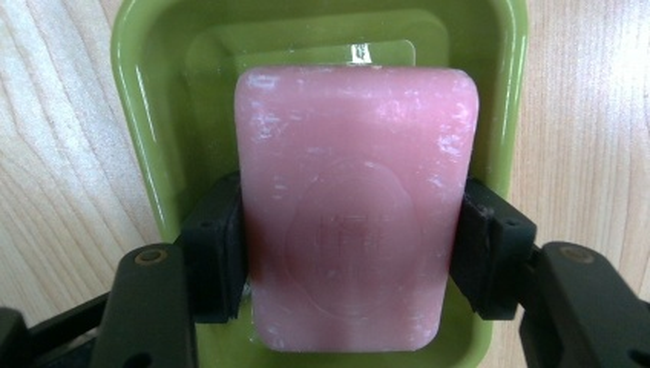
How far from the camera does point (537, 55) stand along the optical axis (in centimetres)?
11.2

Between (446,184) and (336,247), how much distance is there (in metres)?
0.029

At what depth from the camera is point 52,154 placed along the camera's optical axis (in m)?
0.108

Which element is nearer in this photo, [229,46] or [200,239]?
[200,239]

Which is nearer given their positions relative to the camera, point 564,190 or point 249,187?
point 249,187

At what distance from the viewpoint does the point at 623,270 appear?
0.146m

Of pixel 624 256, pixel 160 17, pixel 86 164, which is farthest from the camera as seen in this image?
pixel 624 256

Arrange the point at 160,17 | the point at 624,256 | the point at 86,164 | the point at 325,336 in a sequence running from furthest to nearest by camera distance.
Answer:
the point at 624,256, the point at 86,164, the point at 325,336, the point at 160,17

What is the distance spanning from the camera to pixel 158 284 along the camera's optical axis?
0.061 meters

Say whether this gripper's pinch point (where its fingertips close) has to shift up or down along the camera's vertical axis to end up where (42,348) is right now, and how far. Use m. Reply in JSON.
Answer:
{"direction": "down", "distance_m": 0.021}

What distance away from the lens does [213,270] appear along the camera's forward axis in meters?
0.070

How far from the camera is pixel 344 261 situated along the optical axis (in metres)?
0.081

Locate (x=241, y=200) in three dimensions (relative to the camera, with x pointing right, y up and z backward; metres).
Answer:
(-0.020, -0.004, -0.082)

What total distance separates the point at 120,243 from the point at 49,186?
0.096ft

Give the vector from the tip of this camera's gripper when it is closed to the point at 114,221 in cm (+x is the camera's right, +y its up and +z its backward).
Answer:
(-8.4, -0.5, -0.5)

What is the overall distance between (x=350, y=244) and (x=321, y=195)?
0.014m

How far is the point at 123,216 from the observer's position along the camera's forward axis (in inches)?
4.63

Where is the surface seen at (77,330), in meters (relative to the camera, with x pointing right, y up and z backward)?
(-0.048, -0.028, -0.064)

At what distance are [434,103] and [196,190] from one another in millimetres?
61

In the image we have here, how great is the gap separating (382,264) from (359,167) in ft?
0.084

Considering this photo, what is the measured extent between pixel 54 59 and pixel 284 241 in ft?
0.296

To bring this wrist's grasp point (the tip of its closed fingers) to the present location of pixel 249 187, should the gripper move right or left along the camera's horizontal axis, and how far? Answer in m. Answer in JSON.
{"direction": "left", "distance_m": 0.026}

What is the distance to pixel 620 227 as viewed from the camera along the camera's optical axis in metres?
0.138

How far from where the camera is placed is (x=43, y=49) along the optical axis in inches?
3.86

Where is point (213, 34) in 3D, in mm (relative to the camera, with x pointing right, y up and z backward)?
(-30, 41, -89)

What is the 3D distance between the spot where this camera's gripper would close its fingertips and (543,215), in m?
0.082
